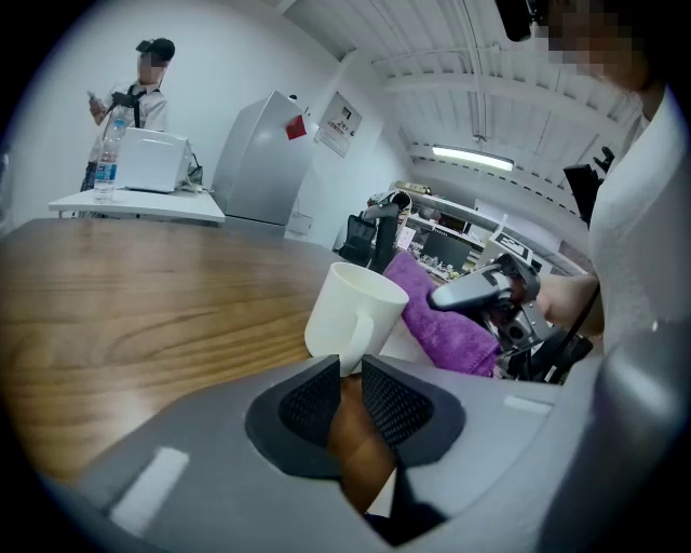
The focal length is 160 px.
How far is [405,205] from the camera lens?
3.927 ft

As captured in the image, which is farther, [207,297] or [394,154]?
[394,154]

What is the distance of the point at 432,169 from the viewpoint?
3.00 metres

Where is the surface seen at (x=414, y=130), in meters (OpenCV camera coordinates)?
(1.187, -2.665, 2.266)

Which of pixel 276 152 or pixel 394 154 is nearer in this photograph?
pixel 276 152

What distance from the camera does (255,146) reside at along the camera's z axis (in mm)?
763

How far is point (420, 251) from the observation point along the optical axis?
2333 mm

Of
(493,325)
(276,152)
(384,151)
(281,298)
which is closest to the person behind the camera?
(493,325)

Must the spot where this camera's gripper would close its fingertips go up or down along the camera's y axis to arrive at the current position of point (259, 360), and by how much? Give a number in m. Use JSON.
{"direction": "down", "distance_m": 0.025}

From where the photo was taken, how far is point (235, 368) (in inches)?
4.40

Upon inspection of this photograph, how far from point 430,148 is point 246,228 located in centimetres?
364.3

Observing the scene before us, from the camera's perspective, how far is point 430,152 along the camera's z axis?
8.686 ft

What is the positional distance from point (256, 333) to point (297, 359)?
2.08 inches

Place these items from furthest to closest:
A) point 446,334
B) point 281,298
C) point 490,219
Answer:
1. point 490,219
2. point 281,298
3. point 446,334

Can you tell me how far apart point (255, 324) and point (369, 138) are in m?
2.57

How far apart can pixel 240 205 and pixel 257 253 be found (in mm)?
834

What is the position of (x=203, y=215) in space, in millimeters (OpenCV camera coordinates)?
(-458, -191, 396)

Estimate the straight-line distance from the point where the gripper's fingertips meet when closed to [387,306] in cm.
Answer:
4.3

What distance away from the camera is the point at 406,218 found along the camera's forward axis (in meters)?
1.23

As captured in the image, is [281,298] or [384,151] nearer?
[281,298]

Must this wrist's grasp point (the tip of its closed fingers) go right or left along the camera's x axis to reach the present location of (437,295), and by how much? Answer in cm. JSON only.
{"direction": "right", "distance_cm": 8.0}

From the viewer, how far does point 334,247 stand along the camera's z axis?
2.46 metres

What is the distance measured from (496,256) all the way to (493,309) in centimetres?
7.0

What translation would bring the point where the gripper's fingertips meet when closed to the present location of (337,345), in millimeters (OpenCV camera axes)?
(-18, 10, 32)

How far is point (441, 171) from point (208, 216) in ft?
13.37

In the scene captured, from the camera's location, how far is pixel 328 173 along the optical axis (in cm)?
170.5

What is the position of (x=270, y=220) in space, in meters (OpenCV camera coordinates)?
(-0.603, -0.425, 1.150)
